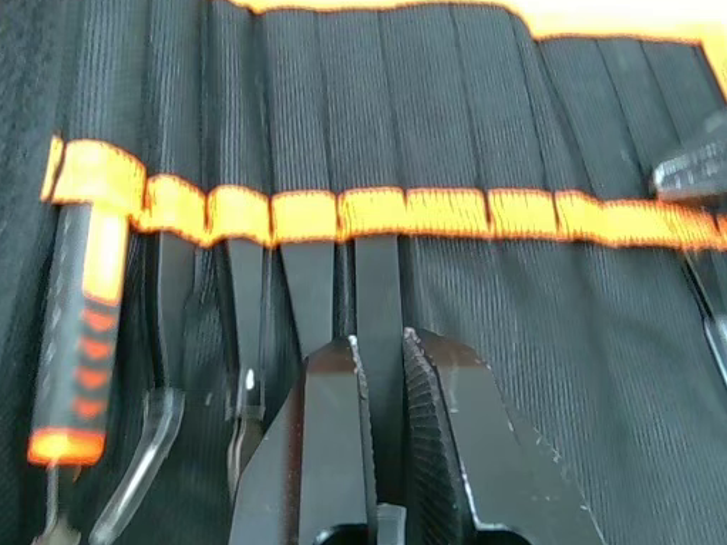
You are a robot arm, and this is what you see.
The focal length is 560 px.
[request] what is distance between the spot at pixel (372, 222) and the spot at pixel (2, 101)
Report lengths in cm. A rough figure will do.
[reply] 6 centimeters
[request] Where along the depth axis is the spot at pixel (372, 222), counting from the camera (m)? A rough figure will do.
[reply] 0.11 meters
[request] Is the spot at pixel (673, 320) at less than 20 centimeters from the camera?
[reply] yes
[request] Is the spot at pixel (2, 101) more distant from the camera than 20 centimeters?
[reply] no
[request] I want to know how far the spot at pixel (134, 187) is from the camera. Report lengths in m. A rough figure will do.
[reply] 0.09 meters
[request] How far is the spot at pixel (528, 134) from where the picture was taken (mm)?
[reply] 124 millimeters
